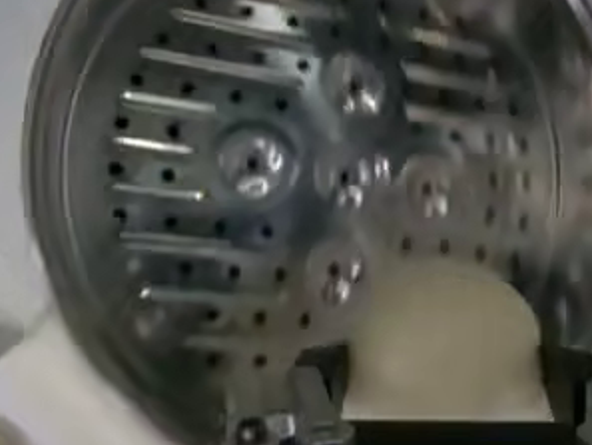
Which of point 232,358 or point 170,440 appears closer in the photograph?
point 170,440

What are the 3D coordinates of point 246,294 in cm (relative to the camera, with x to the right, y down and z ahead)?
(-2.5, 3.8, 36.2)

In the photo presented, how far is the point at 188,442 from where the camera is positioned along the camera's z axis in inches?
11.69

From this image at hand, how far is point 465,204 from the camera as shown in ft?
1.260

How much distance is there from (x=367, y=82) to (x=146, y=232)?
145 millimetres

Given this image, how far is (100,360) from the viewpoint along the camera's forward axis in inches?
11.45

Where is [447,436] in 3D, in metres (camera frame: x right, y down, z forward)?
(0.037, 0.052, 0.158)

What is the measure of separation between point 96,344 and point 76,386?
0.96 inches

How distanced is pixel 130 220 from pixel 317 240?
0.097 meters

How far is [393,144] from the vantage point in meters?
0.378

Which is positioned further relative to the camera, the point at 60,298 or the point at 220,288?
the point at 220,288

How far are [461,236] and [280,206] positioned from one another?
0.108 metres

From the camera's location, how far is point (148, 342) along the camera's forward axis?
0.328 meters

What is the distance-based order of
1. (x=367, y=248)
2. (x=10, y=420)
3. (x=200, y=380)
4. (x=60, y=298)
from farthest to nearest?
(x=10, y=420), (x=367, y=248), (x=200, y=380), (x=60, y=298)

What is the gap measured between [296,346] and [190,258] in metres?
0.074

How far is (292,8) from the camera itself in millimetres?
365

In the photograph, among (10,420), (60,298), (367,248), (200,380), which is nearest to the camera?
(60,298)

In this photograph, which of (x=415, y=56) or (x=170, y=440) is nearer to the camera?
(x=170, y=440)

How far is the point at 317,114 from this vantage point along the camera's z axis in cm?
37.0

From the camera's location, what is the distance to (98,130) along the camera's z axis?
0.331 m

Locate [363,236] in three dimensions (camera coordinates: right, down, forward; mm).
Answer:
(39, 8, 375)

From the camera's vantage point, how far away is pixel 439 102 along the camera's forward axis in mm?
384

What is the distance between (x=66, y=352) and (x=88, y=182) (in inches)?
3.02
